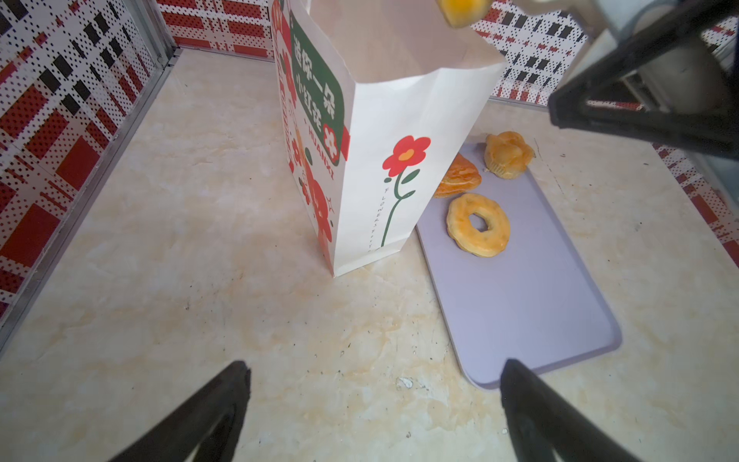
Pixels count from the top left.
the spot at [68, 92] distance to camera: 36.6 cm.
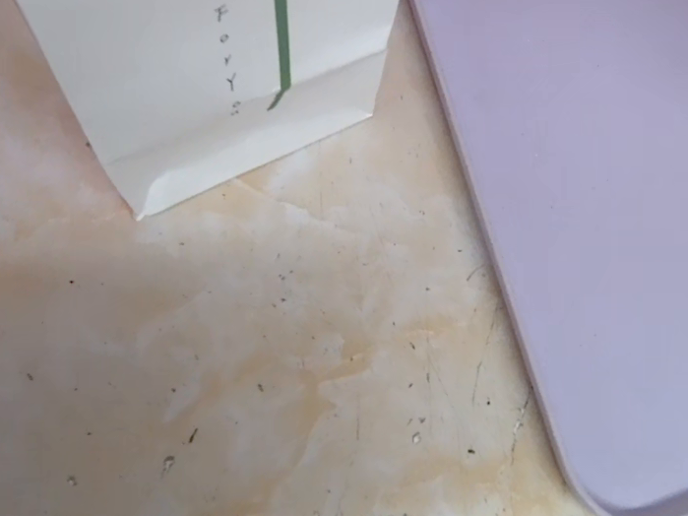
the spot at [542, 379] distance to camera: 25.6 cm.
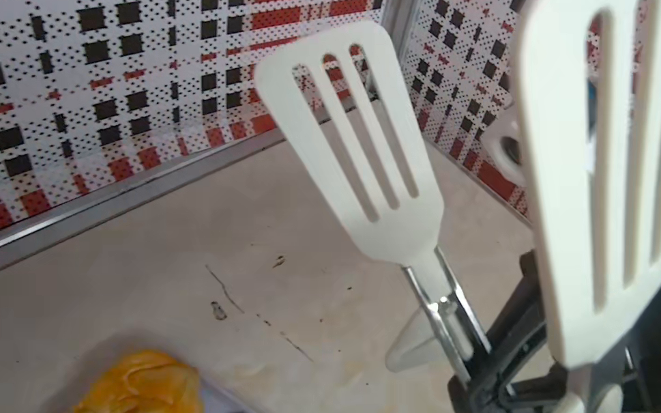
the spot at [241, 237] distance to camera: 55.3 cm.
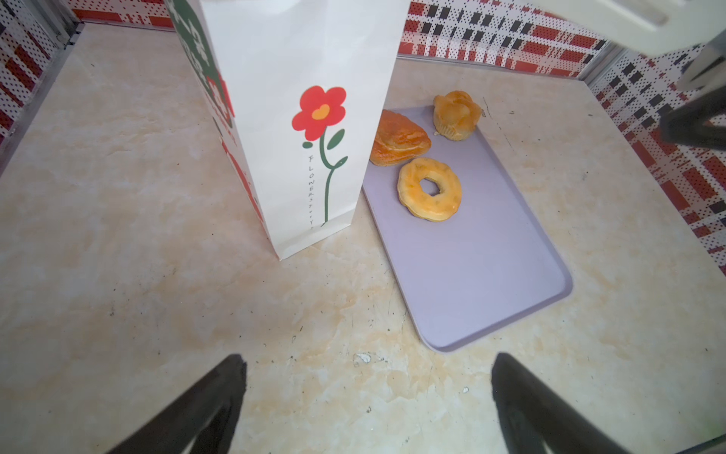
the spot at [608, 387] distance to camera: 33.5 cm.
